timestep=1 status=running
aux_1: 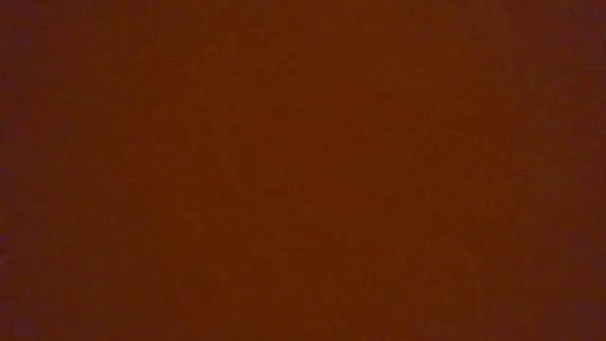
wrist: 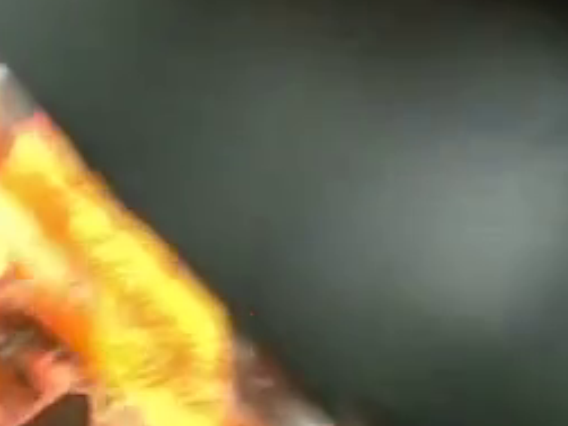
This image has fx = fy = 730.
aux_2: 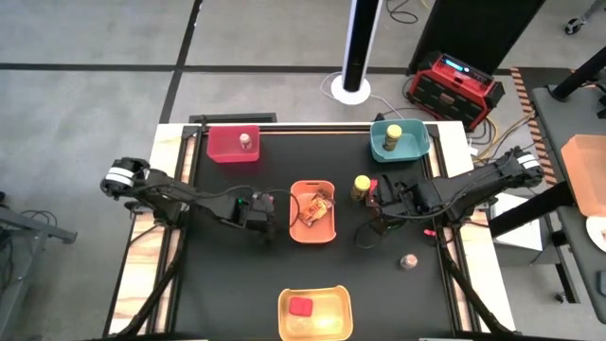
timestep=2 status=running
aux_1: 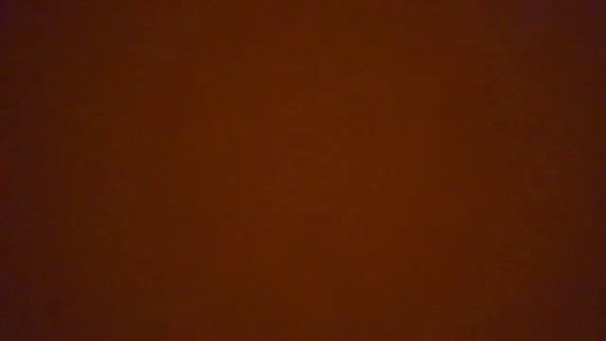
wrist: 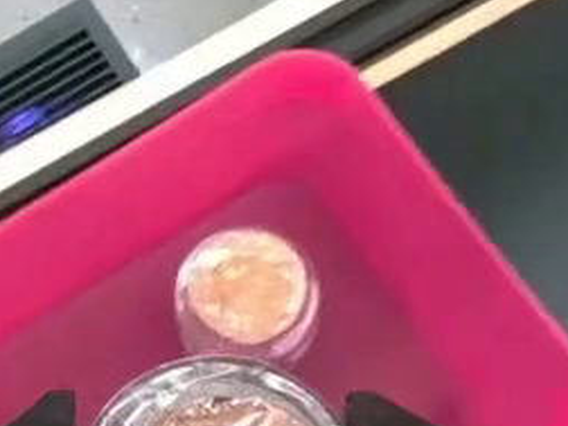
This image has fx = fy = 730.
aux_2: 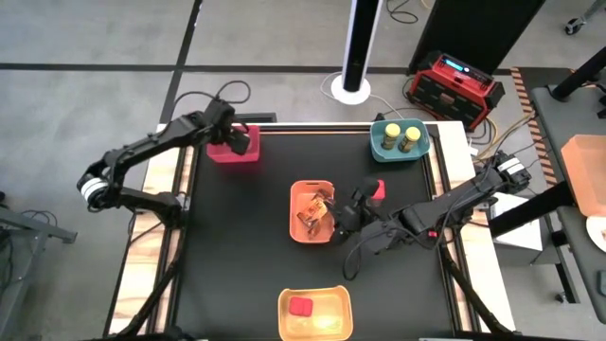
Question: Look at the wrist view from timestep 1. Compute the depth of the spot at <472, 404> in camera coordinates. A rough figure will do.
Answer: 6 in

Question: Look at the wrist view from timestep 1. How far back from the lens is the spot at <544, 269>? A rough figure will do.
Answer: 6 in

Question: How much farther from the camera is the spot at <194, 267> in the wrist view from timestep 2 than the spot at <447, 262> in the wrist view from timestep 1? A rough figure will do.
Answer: 2 in

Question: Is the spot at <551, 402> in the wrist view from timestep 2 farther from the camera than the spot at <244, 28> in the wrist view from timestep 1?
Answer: yes

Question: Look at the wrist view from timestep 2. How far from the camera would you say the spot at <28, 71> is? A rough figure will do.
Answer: 24 in

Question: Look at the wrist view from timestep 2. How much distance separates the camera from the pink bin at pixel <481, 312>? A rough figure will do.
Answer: 8 in

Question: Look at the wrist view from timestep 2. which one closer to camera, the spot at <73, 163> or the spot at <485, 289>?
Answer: the spot at <485, 289>

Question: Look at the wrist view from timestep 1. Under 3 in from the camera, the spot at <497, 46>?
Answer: no

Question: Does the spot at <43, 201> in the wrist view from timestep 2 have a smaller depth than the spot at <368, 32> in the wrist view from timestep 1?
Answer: no

